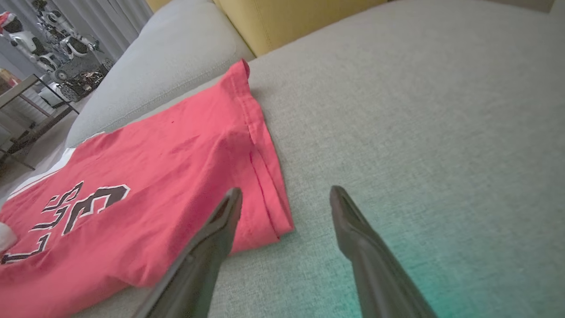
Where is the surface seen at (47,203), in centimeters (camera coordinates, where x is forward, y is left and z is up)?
(25.0, 28.5, -3.2)

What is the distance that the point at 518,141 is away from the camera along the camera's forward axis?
12.4 centimetres

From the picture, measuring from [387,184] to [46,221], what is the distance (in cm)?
33.1

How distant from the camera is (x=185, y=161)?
184 mm

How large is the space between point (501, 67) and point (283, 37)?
0.40m

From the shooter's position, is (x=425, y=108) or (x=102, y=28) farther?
(x=102, y=28)

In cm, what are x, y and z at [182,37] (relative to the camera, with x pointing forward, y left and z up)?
(67.6, 31.7, 44.1)

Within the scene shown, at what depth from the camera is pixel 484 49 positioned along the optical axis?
179 mm

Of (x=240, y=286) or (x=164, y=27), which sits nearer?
(x=240, y=286)

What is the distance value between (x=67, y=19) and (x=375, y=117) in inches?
148.40

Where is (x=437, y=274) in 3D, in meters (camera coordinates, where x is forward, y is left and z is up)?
(0.102, -0.074, -0.047)

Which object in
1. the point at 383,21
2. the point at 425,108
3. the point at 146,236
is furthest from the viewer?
the point at 383,21

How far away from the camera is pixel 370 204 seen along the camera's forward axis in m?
0.13

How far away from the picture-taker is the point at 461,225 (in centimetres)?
10.9

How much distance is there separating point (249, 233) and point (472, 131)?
6.05 inches

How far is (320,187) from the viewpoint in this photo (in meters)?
0.14

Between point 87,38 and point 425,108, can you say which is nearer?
point 425,108

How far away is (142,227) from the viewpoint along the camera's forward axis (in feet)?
0.49

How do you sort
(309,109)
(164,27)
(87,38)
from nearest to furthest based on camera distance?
(309,109) < (164,27) < (87,38)

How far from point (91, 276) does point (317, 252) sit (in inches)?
5.75

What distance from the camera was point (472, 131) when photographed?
136mm

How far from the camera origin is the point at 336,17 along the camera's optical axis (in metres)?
0.45

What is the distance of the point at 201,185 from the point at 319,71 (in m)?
0.18
